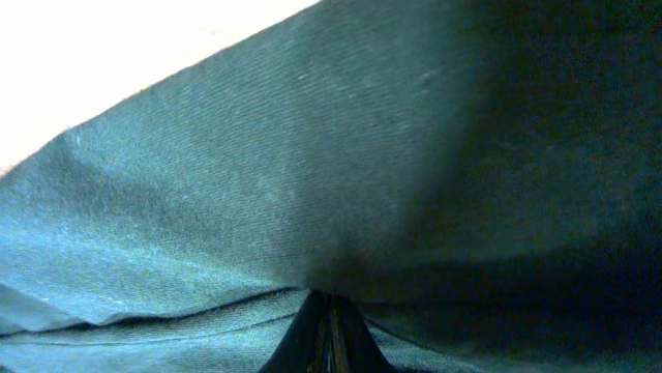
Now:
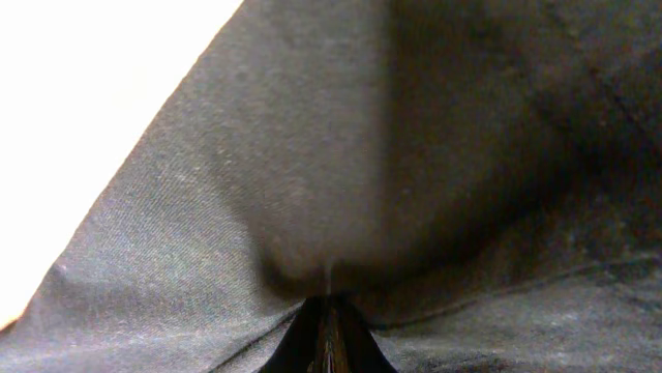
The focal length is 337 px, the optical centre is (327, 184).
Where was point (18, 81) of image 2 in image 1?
out of view
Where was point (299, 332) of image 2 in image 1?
on the gripper
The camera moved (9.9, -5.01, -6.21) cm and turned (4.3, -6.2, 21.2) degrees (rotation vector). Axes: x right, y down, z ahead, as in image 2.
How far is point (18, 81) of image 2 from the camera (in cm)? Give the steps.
In image 1: out of view, so can't triangulate
Depth ≈ 8.4 cm
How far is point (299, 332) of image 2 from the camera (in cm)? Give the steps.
In image 1: it moves with the camera, so can't triangulate
Depth ≈ 6.7 cm
